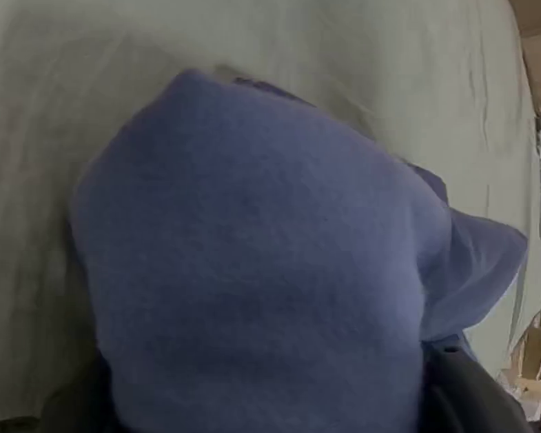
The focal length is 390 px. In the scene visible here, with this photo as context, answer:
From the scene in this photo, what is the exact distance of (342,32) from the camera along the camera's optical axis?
16.6 cm

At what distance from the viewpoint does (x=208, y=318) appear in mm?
72

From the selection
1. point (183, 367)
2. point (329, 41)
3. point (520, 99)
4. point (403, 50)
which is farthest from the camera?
point (520, 99)

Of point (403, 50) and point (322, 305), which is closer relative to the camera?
point (322, 305)

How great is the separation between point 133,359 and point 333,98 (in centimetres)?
12.8

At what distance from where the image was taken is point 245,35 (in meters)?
0.123

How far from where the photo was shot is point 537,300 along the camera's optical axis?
678 millimetres

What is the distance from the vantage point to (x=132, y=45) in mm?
94

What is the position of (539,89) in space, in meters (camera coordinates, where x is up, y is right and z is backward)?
(0.341, 0.768, -0.901)

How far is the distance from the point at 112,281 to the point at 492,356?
430 millimetres

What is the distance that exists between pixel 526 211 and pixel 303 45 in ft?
1.763

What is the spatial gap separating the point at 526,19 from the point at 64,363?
0.971 metres

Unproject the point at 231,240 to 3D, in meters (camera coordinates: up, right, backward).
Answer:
(-0.005, -0.007, -0.072)

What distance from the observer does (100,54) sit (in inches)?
3.48

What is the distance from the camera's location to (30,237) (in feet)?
0.262

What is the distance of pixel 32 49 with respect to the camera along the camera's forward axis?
2.97 inches

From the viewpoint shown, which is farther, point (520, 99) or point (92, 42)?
point (520, 99)

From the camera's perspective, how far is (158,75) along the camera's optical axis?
0.101m

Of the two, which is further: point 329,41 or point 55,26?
point 329,41

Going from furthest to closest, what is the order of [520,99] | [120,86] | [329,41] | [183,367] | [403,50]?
1. [520,99]
2. [403,50]
3. [329,41]
4. [120,86]
5. [183,367]

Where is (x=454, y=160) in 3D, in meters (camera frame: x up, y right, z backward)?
(0.039, 0.137, -0.269)

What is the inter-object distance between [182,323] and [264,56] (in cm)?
9.7

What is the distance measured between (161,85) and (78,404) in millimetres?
83
